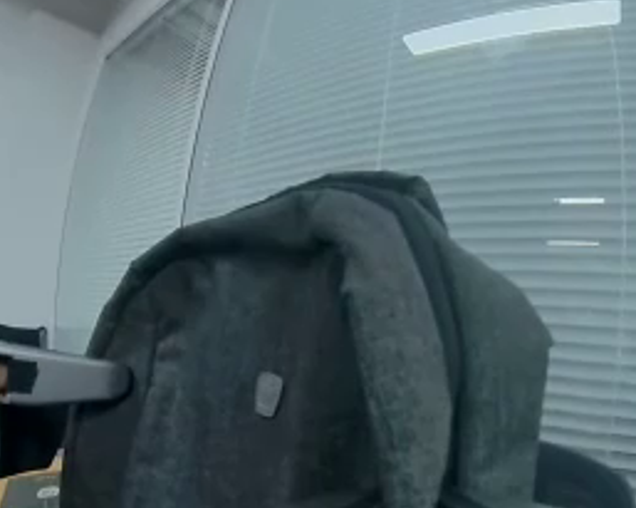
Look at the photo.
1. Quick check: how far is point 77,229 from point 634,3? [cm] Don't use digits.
One hundred ninety-two centimetres.
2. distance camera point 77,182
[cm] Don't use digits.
One hundred seventy centimetres.
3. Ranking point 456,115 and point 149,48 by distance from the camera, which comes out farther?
Point 149,48.
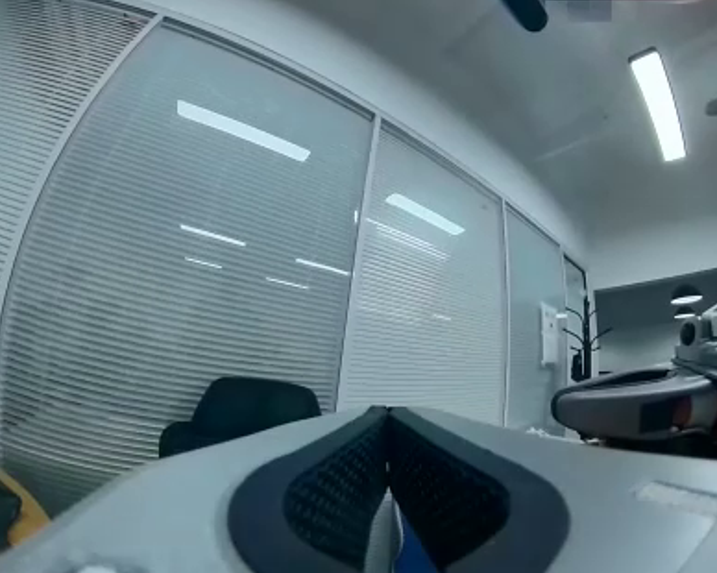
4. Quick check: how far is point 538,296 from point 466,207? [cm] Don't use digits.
Ninety-three centimetres.
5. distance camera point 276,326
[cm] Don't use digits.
Ninety-one centimetres.
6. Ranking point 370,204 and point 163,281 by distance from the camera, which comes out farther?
Point 370,204.
